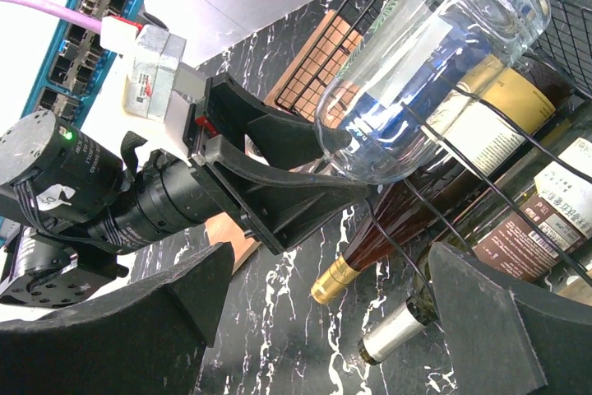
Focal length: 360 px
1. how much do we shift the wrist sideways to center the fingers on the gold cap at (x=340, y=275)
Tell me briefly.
Close to 0.9 cm to the right.
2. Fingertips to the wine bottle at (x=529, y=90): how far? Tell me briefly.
Looks like 22.7 cm.
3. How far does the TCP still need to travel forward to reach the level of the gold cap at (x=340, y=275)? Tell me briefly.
10.7 cm along the approach axis.
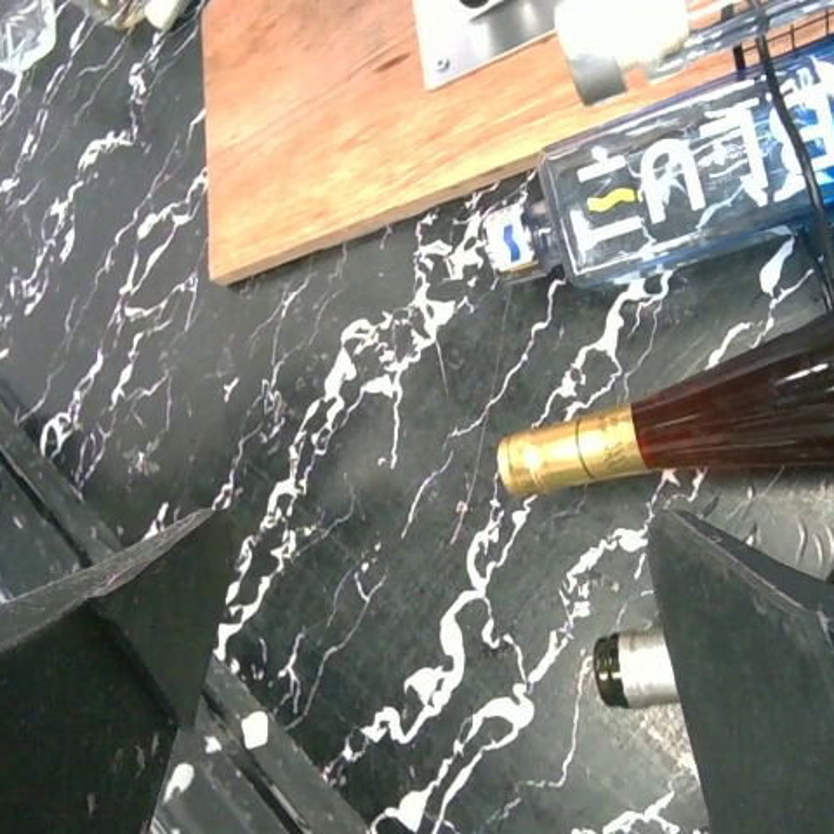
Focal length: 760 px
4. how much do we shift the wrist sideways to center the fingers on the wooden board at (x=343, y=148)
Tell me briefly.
Close to 5.8 cm to the left.
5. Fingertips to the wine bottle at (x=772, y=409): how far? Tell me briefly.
Looks like 17.9 cm.
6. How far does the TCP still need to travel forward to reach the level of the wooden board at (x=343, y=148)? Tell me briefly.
34.0 cm along the approach axis.
